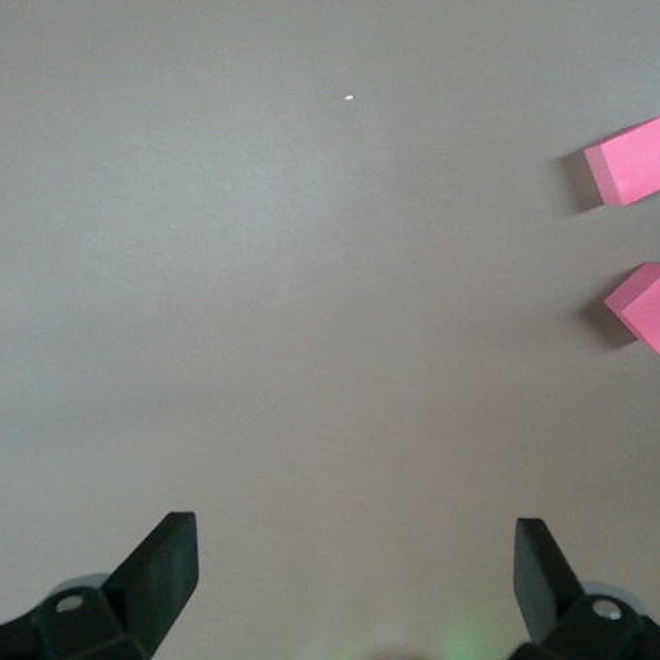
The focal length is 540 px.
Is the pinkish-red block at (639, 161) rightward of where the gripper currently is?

Yep

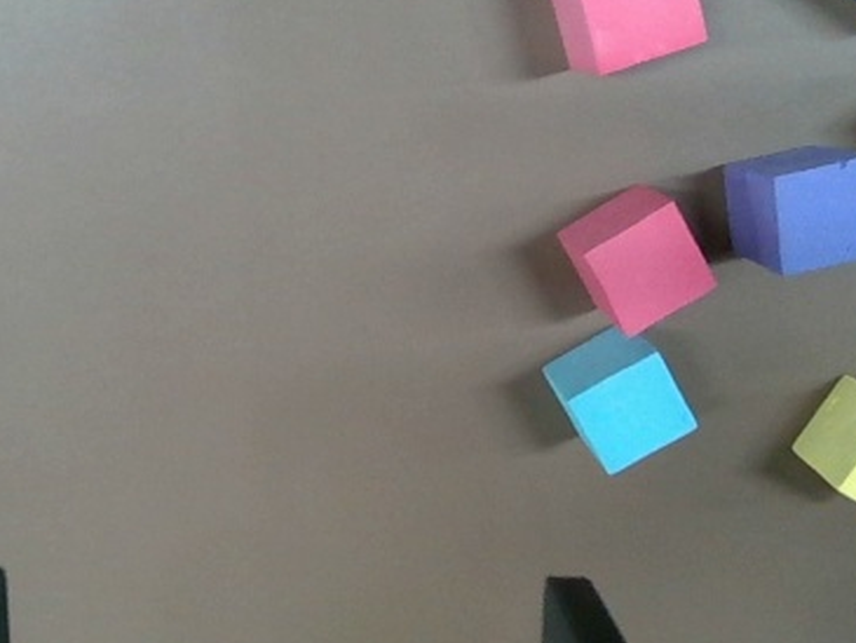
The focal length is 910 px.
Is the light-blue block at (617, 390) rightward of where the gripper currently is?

Yep

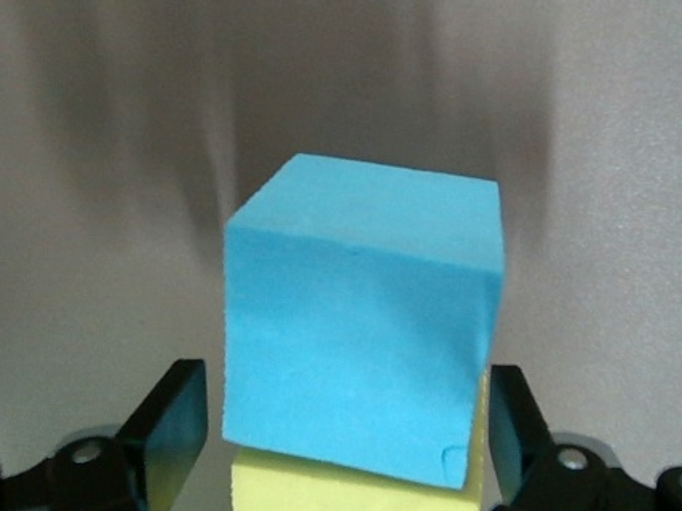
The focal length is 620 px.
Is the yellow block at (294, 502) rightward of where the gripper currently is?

Nope

